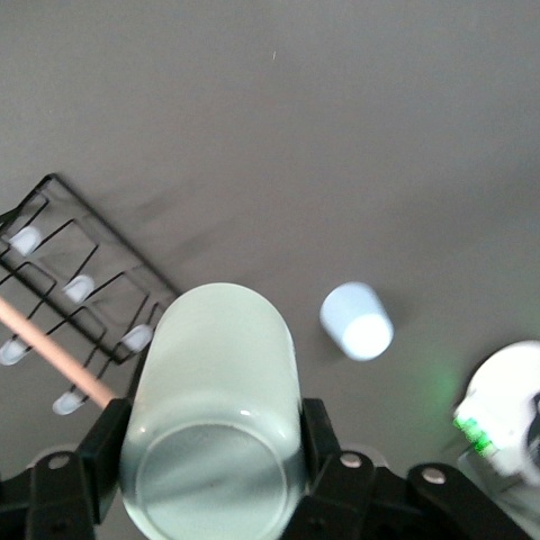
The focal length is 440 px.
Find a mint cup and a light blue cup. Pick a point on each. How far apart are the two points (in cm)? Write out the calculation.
Mint cup: pixel (210, 371), depth ≈ 13.9 cm
Light blue cup: pixel (357, 321), depth ≈ 50.1 cm
Difference across the image ≈ 15.0 cm
Depth difference = 50.1 − 13.9 = 36.2 cm
Straight-line distance = √(difference across the image² + depth difference²) = √(15.0² + 36.2²) = 39.2 cm
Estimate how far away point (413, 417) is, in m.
0.655
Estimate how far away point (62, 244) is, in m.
0.539
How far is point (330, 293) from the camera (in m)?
0.580
